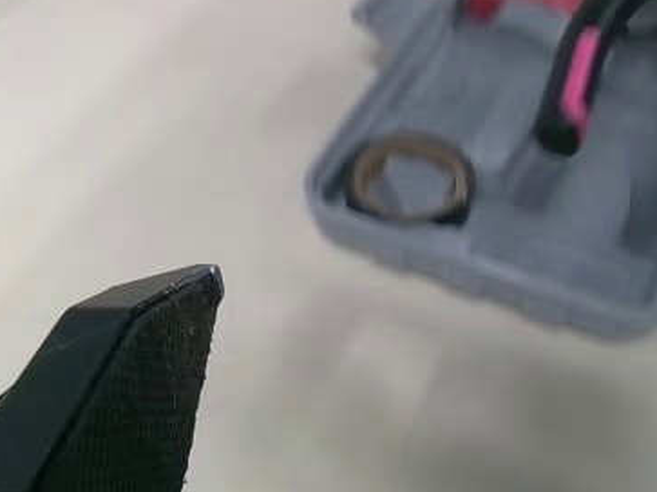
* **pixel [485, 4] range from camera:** 11 inches
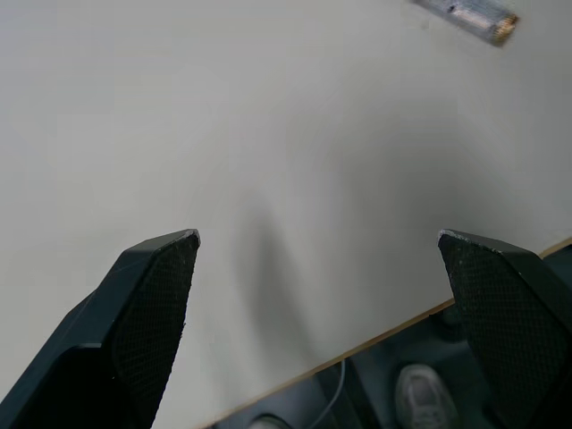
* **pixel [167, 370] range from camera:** 3 inches
